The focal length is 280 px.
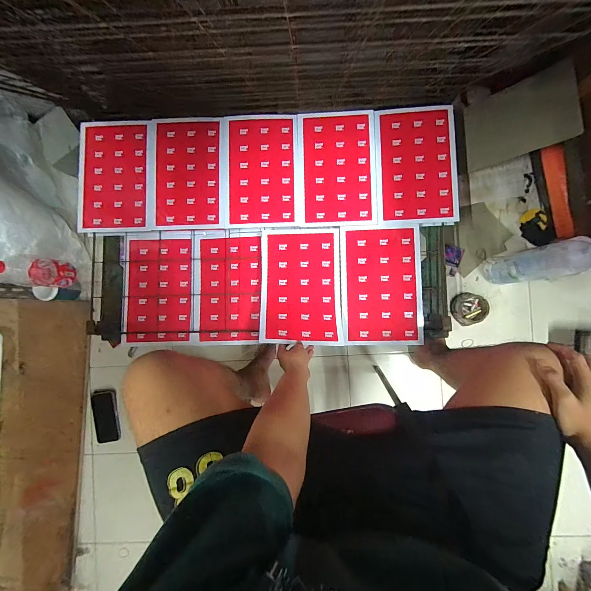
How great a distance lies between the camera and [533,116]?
812mm

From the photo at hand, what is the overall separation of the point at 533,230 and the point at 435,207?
40.7cm

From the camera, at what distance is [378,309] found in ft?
2.490

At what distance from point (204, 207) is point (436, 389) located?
0.904 meters

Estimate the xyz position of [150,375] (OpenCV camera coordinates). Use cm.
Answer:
(-22.1, 12.2, 42.2)

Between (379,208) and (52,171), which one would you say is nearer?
(379,208)

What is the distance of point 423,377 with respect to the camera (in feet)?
2.948

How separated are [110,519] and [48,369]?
2.005 feet

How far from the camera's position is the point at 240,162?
80.4 cm

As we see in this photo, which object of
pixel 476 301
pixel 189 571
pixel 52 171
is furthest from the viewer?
pixel 52 171

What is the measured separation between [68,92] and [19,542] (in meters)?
1.540

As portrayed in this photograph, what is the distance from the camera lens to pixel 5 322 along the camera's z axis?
1.074 meters

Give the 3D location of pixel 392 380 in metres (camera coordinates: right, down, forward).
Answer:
(0.322, 0.282, 0.918)

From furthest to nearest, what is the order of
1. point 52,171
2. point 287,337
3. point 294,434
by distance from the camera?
1. point 52,171
2. point 287,337
3. point 294,434

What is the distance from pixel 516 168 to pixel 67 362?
1.770 meters

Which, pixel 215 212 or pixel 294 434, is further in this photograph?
pixel 215 212

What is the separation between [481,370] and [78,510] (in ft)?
4.363

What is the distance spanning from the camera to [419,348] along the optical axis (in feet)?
2.923

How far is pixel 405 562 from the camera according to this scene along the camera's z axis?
0.819 feet

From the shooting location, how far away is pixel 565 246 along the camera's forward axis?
0.700 m

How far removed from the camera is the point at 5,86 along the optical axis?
644 millimetres

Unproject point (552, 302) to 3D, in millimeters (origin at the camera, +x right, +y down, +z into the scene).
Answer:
(851, 22, 918)
